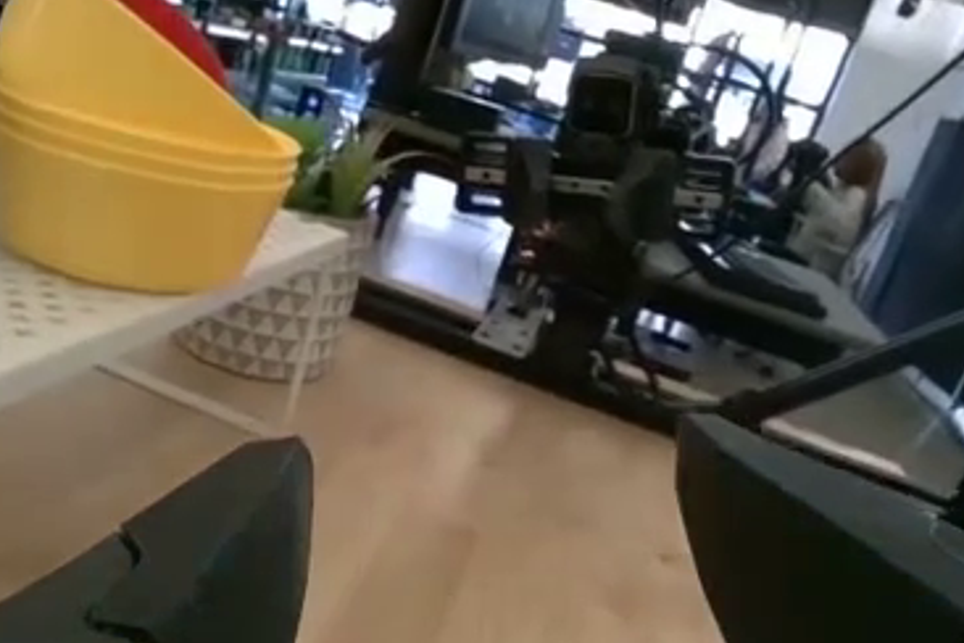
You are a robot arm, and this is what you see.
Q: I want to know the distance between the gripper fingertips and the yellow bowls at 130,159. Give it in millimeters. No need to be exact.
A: 209 millimeters
